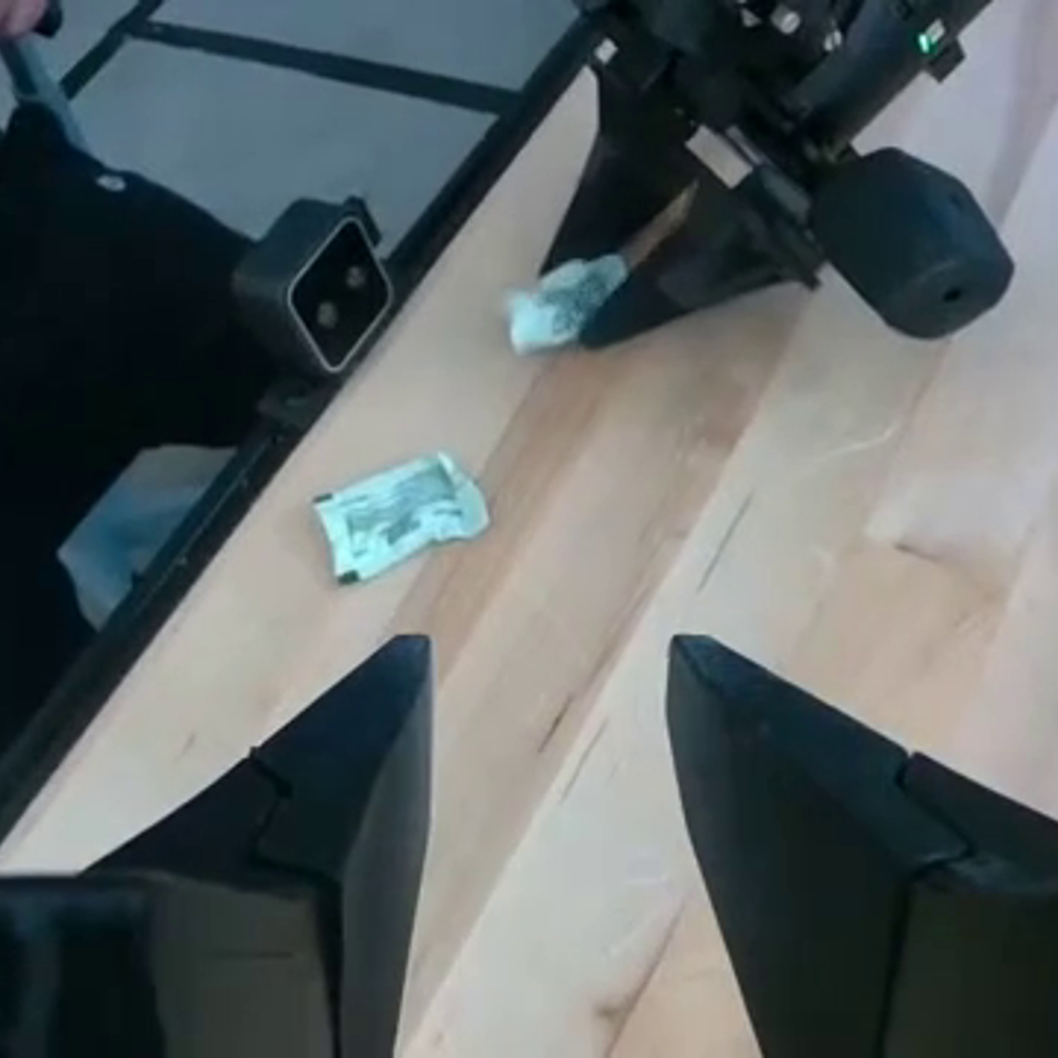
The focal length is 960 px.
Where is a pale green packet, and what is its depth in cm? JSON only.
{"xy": [409, 509], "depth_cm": 31.6}
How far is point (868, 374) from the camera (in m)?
0.31
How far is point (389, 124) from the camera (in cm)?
171.7
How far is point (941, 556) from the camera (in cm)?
27.7
